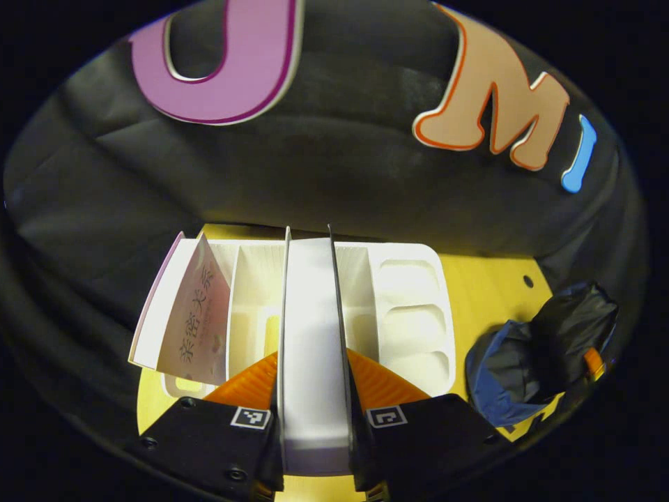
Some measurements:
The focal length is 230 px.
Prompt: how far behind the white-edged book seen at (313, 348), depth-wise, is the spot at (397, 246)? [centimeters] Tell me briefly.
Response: Around 19 cm deeper.

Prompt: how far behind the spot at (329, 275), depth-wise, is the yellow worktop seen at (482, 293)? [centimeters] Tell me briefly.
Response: Around 32 cm deeper.

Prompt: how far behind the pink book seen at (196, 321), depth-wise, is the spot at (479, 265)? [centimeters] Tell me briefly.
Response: Around 36 cm deeper.

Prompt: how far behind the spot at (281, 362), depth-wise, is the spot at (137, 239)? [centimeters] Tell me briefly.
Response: Around 26 cm deeper.

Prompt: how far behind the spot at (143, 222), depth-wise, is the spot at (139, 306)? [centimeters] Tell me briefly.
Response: Around 6 cm deeper.

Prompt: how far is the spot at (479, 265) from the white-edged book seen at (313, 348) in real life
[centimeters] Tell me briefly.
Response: About 61 cm.

